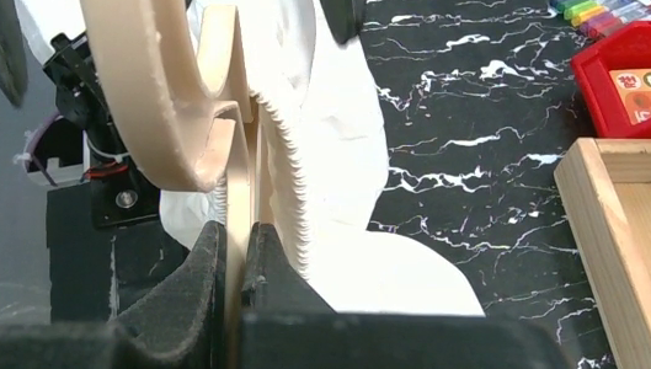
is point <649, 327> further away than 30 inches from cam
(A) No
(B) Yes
(A)

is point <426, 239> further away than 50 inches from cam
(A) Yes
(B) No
(B)

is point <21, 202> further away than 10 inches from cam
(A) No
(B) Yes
(B)

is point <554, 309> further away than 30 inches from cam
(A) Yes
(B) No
(B)

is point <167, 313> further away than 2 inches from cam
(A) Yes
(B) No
(A)

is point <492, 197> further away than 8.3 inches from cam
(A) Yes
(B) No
(A)

